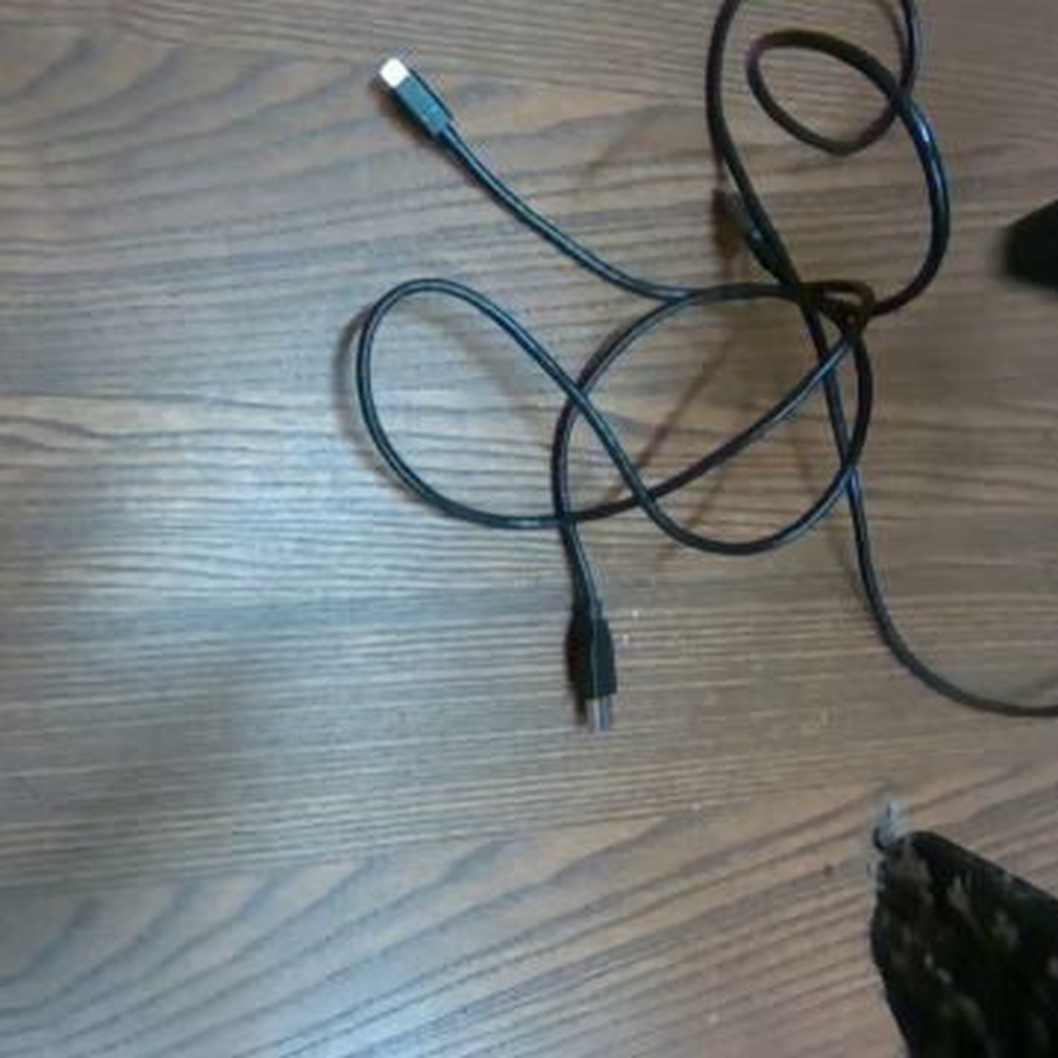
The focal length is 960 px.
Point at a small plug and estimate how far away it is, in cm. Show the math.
Position in the image: (415, 101)
Endpoints: (385, 63), (442, 130)
Size in pixels = √((442 − 385)² + (130 − 63)²) = 88 px
Physical size ≈ 3.0 cm
Depth = focal length × physical size ÷ size in pixels = 960 × 3.0 ÷ 88 = 32.7 cm
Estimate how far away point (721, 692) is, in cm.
38.0
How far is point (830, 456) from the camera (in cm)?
40.0
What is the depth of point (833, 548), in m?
0.399
